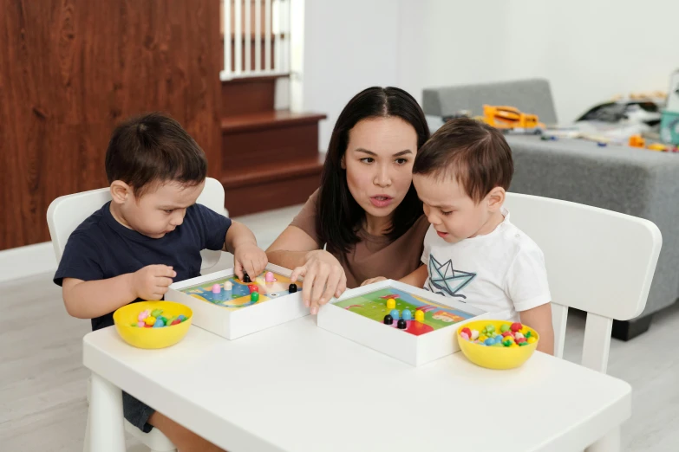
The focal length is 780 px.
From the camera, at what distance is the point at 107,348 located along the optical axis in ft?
3.41

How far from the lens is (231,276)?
1269 mm

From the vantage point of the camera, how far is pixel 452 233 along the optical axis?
1.30 metres

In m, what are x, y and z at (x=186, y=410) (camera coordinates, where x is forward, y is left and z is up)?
(0.90, 0.18, -0.21)

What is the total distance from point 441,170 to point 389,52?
414cm

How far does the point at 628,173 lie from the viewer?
2.49 meters

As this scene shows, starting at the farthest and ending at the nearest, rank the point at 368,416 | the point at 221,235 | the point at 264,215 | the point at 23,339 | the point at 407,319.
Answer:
the point at 264,215, the point at 23,339, the point at 221,235, the point at 407,319, the point at 368,416

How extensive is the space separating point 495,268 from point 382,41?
4089mm

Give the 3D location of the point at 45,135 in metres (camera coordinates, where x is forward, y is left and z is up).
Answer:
(3.15, 1.19, 0.37)

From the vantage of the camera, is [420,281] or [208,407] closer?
[208,407]

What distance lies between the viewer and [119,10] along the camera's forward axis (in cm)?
328

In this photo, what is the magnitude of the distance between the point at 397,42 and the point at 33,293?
3176mm

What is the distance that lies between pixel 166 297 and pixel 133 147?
336mm

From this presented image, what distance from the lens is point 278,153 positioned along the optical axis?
443cm

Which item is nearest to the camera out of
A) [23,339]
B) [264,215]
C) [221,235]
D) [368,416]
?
[368,416]

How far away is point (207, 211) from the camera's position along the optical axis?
1574 millimetres

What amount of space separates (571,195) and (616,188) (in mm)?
179

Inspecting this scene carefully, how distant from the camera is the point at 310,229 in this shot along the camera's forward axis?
1.64 metres

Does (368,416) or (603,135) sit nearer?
(368,416)

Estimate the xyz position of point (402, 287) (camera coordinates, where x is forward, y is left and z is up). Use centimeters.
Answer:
(121, -10, -10)

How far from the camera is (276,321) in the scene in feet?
3.71

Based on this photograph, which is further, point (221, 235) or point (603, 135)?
point (603, 135)

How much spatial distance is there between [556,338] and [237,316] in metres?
0.57
